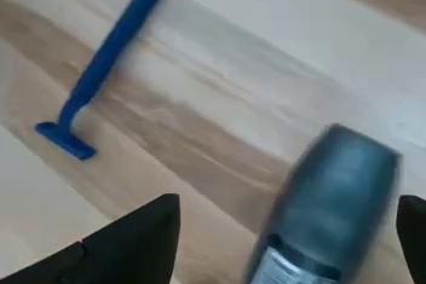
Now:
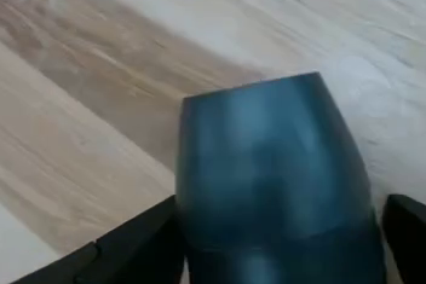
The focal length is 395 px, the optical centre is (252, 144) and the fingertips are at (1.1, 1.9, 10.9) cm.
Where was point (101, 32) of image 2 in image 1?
[200, 140]
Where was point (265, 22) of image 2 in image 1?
[300, 137]
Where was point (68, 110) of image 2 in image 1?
[181, 188]
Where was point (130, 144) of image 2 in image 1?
[220, 211]
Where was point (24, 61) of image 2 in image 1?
[155, 158]
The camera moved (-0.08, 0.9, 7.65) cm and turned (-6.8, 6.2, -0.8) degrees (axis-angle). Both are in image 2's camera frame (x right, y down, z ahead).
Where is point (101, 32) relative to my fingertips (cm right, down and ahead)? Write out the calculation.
Match in image 1: (200, 140)
Lens distortion: small
Corrected for the turn = (200, 140) rotated by (6.8, -6.2, 0.8) degrees = (155, 91)
Parallax in y = 91 - 32 = 59 px
Pixels from centre = 91 - 144 = -53 px
Depth = (focal length · move down - pixels from centre · move ahead) / parallax = (395 · 0.9 - (-53) · 7.65) / 59 = (355.5 - (-405.45)) / 59 = 760.95 / 59 = 12.9 cm
Right of the camera = (x - centre x) · depth / focal length = (101 - 252) · 12.9 / 395 = -4.9 cm
Down from the camera = (y - centre y) · depth / focal length = (32 - 144) · 12.9 / 395 = -3.7 cm
From the fingertips = (right, down, depth) - fingertips = (-4.9, -3.7, 12.9) - (1.1, 1.9, 10.9) = (-6.0, -5.6, 2.0) cm
Between the fingers? no
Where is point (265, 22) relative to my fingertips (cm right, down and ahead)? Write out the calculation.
Match in image 1: (300, 137)
Lens distortion: small
Corrected for the turn = (300, 137) rotated by (6.8, -6.2, 0.8) degrees = (258, 90)
Parallax in y = 90 - 22 = 68 px
Pixels from centre = 90 - 144 = -54 px
Depth = (focal length · move down - pixels from centre · move ahead) / parallax = (395 · 0.9 - (-54) · 7.65) / 68 = (355.5 - (-413.1)) / 68 = 768.6 / 68 = 11.3 cm
Right of the camera = (x - centre x) · depth / focal length = (265 - 252) · 11.3 / 395 = 0.4 cm
Down from the camera = (y - centre y) · depth / focal length = (22 - 144) · 11.3 / 395 = -3.5 cm
From the fingertips = (right, down, depth) - fingertips = (0.4, -3.5, 11.3) - (1.1, 1.9, 10.9) = (-0.7, -5.4, 0.4) cm
Between the fingers? no
